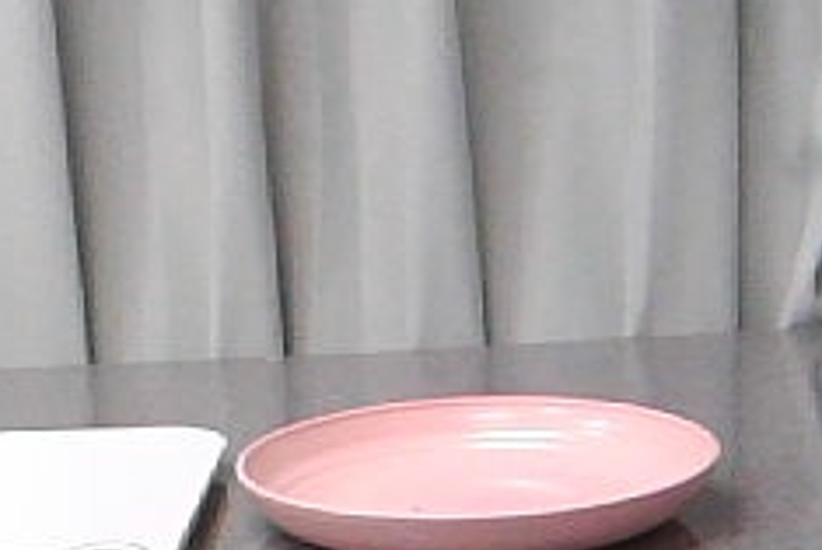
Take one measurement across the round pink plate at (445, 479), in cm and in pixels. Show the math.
Actual size ≈ 19.3 cm
Opposite edges: (239, 479), (704, 479)
Size in pixels = 704 - 239 = 465 px
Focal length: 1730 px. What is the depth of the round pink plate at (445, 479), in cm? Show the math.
Distance = focal length * actual size / size in pixels = 1730 * 19.3 / 465 = 71.8 cm
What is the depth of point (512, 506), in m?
0.727
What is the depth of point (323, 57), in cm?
108.1
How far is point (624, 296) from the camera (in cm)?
109.7
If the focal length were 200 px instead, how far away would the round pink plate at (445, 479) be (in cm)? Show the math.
Distance = focal length * actual size / size in pixels = 200 * 19.3 / 465 = 8.3 cm
